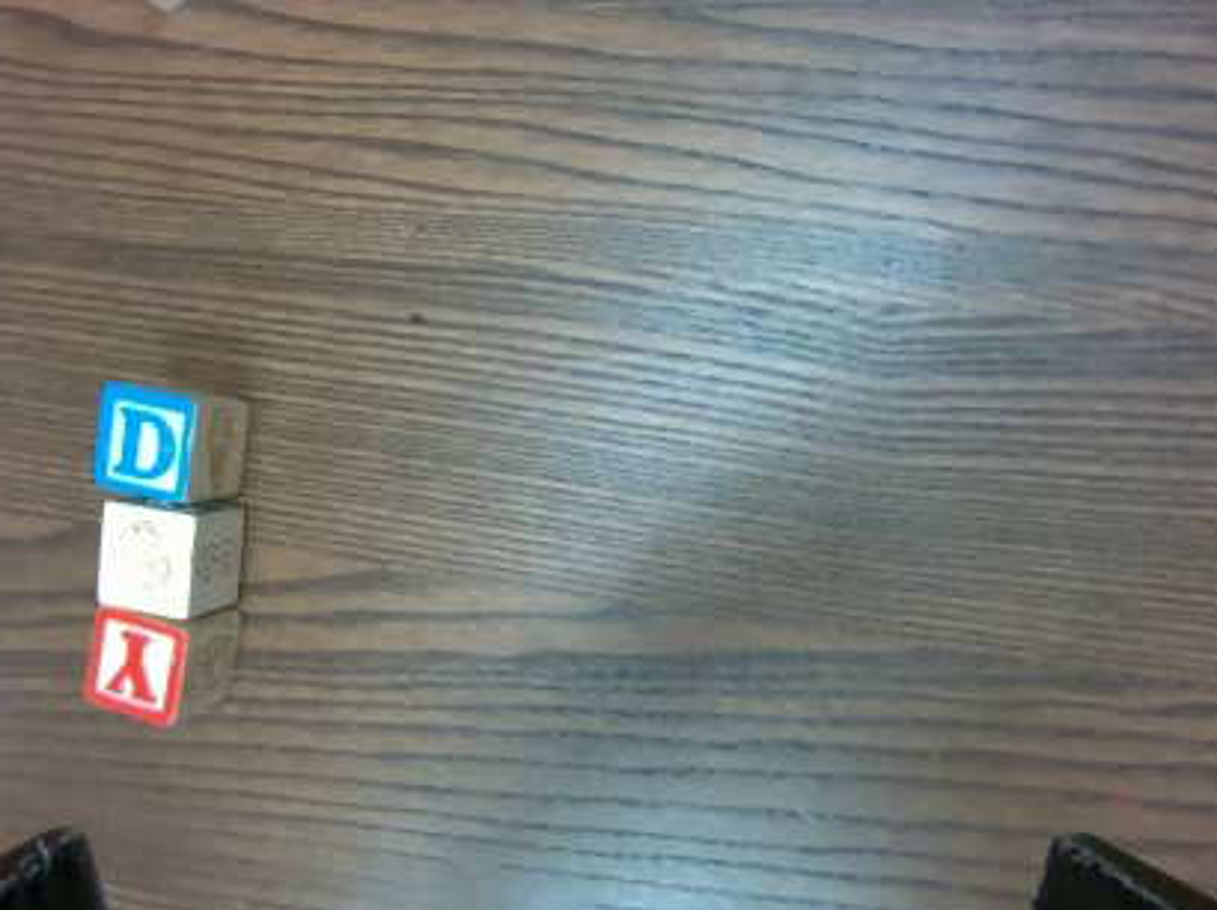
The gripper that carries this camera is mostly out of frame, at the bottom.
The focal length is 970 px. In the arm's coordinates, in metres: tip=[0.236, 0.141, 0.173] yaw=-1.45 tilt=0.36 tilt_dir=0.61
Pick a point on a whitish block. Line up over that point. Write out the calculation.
Whitish block: pixel (171, 548)
Where the gripper would land: (679, 582)
Error right in the picture: about -0.141 m
Error up in the picture: about 0.009 m
Picture right, in the arm's axes = (cos(yaw), sin(yaw)) = (cos(-1.45), sin(-1.45)) = (0.121, -0.993)
Picture up, in the arm's axes = (-sin(yaw), cos(yaw)) = (0.993, 0.121)
Move = error right * picture right + error up * picture up = -0.141 * (0.121, -0.993) + 0.009 * (0.993, 0.121) = (-0.008, 0.141) m
New position = tip + move = (0.236, 0.141) + (-0.008, 0.141) = (0.228, 0.282) m
Length of the move = sqrt((-0.008)^2 + 0.141^2) = 0.141 m
Lined up to begin with (within 0.02 m)? 0.141 >= 0.02, so no
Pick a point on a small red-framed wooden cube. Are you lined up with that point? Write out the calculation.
Small red-framed wooden cube: pixel (159, 679)
Where the gripper would land: (679, 582)
Error right in the picture: about -0.147 m
Error up in the picture: about -0.030 m
Picture right, in the arm's axes = (cos(yaw), sin(yaw)) = (cos(-1.45), sin(-1.45)) = (0.121, -0.993)
Picture up, in the arm's axes = (-sin(yaw), cos(yaw)) = (0.993, 0.121)
Move = error right * picture right + error up * picture up = -0.147 * (0.121, -0.993) + (-0.030) * (0.993, 0.121) = (-0.048, 0.142) m
New position = tip + move = (0.236, 0.141) + (-0.048, 0.142) = (0.188, 0.283) m
Length of the move = sqrt((-0.048)^2 + 0.142^2) = 0.150 m
Lined up (within 0.02 m)? 0.150 >= 0.02, so no
